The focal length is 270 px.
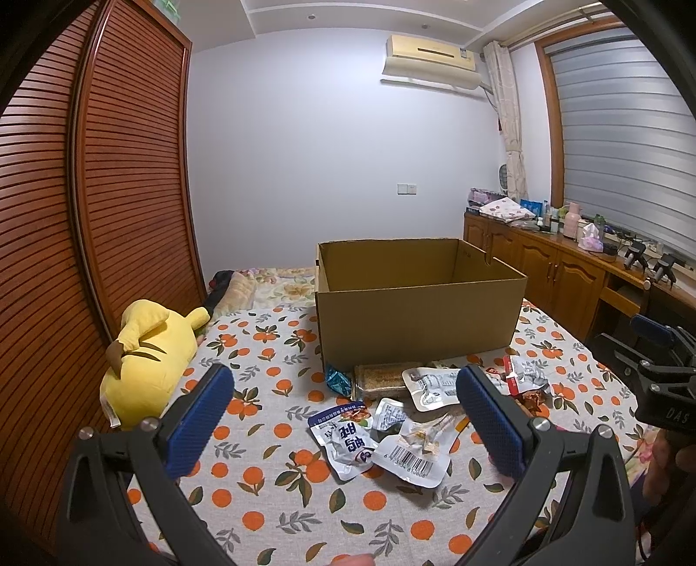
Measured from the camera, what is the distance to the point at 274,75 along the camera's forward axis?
161.2 cm

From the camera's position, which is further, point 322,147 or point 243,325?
point 322,147

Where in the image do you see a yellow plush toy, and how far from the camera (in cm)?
(148, 362), 42.9 cm

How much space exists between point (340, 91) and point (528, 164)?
167.6 centimetres

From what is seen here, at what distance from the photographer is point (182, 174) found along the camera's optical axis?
100.5 cm

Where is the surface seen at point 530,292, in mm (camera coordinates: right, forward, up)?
(1234, 1479, -26)

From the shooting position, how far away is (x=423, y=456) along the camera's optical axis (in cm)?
20.1

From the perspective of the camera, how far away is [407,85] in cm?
176.3

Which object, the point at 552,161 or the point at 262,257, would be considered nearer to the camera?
the point at 552,161

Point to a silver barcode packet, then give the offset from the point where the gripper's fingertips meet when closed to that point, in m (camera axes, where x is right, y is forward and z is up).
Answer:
(413, 453), offset (0.062, 0.075, -0.115)

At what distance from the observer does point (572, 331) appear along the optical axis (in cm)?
110.8

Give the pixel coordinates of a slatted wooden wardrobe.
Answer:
(87,209)

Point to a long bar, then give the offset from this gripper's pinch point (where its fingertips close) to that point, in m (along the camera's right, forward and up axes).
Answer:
(383,378), offset (0.046, 0.184, -0.075)

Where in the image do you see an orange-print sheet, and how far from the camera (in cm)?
(270,492), 18.7 cm

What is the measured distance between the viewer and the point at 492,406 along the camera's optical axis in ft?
0.25

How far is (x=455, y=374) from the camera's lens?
0.30m

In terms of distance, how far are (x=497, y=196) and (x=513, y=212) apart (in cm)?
32.6

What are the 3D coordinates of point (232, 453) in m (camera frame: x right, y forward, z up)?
(-0.120, 0.226, -0.173)

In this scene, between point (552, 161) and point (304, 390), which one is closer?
point (304, 390)

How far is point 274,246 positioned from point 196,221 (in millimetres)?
741

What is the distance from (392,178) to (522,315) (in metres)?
1.90

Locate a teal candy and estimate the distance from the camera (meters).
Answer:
(338, 380), 0.311 meters

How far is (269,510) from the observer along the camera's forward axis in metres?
0.17
